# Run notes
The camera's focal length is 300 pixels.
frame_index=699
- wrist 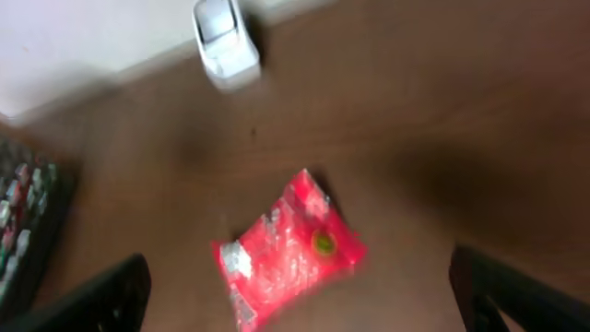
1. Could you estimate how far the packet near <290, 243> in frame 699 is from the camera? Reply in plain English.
Close to 12.0 inches.
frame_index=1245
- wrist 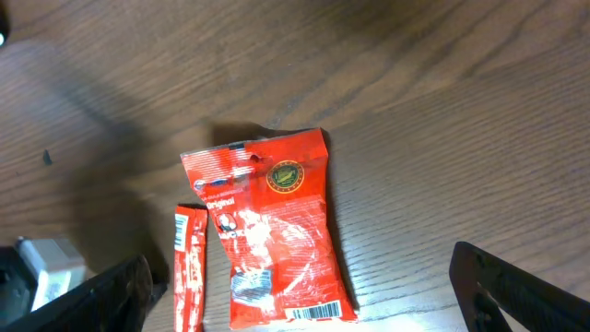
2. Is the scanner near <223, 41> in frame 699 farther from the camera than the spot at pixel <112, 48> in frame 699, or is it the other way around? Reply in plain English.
The spot at pixel <112, 48> in frame 699 is the more distant one.
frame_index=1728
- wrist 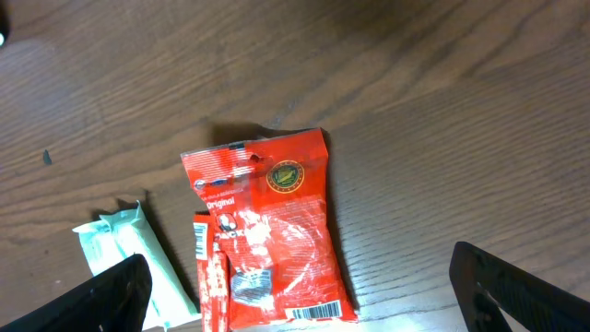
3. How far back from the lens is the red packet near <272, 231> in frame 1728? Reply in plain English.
It's 8.9 inches away.
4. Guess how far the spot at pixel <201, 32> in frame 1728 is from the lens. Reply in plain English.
Approximately 10.3 inches.
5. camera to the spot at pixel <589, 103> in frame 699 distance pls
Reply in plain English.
11.3 inches.
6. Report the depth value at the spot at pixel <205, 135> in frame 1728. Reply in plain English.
Depth: 10.7 inches.
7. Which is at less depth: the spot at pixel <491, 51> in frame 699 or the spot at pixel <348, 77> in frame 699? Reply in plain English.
the spot at pixel <491, 51> in frame 699
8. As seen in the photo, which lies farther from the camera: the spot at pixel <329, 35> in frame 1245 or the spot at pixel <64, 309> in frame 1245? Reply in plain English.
The spot at pixel <329, 35> in frame 1245 is more distant.
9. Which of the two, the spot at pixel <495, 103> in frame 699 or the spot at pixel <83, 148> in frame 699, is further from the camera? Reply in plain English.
Farther: the spot at pixel <83, 148> in frame 699
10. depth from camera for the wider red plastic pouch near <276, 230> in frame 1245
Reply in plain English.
Depth: 8.9 inches.
